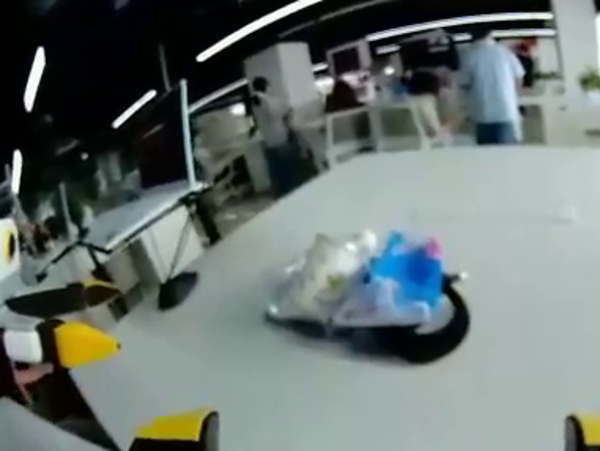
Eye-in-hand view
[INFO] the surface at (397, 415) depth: 23 centimeters
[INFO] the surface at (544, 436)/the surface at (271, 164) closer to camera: the surface at (544, 436)
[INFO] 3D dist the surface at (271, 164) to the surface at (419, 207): 344 centimeters
